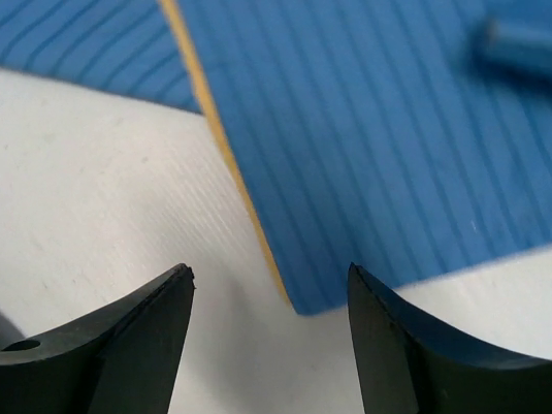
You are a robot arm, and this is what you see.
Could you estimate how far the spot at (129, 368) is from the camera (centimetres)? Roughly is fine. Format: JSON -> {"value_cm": 9}
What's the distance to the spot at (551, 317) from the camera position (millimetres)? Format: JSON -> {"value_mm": 186}
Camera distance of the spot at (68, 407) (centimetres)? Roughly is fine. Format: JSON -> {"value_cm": 6}
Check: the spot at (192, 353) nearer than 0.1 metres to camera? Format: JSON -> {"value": false}
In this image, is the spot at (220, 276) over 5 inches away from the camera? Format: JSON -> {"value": true}
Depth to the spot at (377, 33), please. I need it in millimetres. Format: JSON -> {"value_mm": 187}
